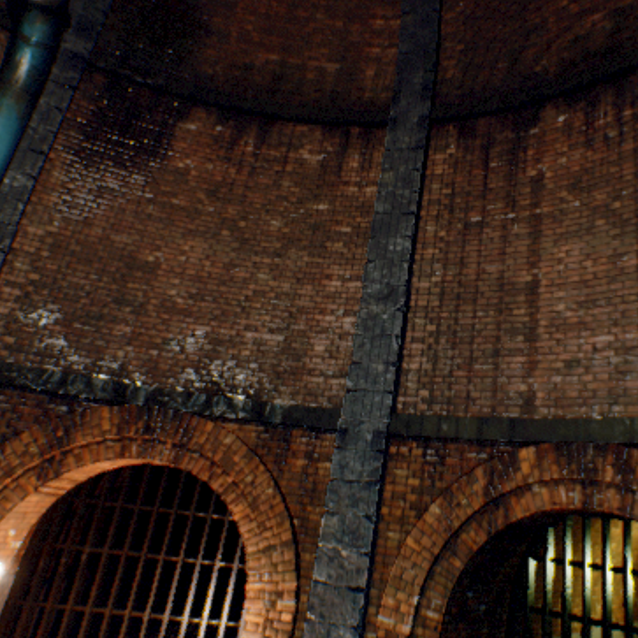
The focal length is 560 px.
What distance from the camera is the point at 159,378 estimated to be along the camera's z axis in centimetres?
828

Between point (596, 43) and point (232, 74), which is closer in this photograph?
point (596, 43)

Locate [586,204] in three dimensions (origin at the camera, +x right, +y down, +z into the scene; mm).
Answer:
(3473, -1485, 6790)

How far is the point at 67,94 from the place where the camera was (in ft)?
29.6

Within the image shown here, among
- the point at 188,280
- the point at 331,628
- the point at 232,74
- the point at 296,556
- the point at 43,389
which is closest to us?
the point at 331,628

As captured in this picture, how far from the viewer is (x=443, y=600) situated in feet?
20.7

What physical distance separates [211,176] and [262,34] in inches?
116

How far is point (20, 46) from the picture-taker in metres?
8.44

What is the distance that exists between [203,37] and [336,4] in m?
2.40

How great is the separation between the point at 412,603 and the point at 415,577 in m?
0.27

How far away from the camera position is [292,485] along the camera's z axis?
7.55m

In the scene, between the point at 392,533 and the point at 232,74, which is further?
the point at 232,74

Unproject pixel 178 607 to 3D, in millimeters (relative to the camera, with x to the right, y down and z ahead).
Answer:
(-4200, 8993, 18936)

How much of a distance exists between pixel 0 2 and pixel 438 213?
7192 mm

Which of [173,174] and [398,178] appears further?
[173,174]

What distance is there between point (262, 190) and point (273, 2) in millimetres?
3690

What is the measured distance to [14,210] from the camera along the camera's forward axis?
841 cm

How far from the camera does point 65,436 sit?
7.86 m

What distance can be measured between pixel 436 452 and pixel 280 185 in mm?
4898

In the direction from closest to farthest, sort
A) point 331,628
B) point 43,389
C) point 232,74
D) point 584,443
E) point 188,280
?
point 584,443 → point 331,628 → point 43,389 → point 188,280 → point 232,74

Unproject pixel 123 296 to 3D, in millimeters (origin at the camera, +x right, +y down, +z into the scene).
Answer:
(-2689, -340, 8608)

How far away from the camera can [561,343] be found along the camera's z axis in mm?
6406

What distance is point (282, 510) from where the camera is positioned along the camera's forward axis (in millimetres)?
7324
